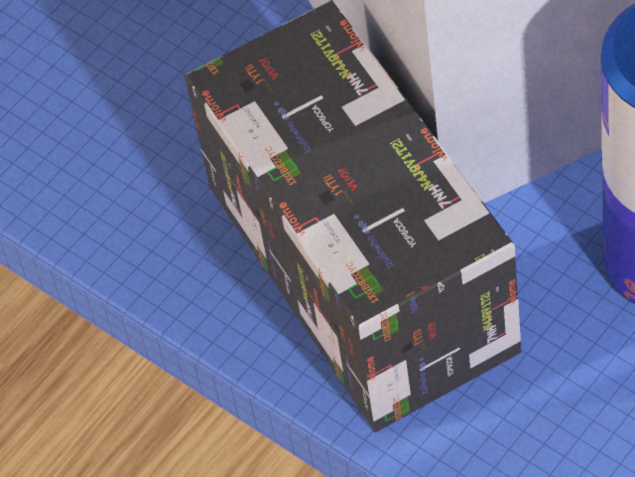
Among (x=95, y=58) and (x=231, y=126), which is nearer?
(x=231, y=126)

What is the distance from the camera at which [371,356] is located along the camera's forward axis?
96.5 cm

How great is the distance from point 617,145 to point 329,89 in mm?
114

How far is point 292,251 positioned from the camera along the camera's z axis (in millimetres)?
987

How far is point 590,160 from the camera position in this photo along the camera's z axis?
106.5cm

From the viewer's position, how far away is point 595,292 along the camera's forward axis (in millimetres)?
1032

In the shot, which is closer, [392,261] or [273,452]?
[392,261]

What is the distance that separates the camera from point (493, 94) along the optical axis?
1005mm

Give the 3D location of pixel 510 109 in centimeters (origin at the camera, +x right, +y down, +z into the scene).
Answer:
(7.1, -4.7, 101.7)

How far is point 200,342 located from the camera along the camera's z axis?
103.7 centimetres

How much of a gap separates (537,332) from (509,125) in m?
0.08

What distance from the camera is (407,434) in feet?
3.31

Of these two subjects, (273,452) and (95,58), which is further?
(273,452)

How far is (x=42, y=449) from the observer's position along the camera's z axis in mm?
2037

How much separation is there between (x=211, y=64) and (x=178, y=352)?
4.37 inches

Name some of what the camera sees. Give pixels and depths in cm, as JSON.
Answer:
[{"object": "box", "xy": [356, 215], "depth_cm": 97.0}]

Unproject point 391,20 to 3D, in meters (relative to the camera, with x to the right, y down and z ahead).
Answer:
(0.027, -0.079, 0.999)
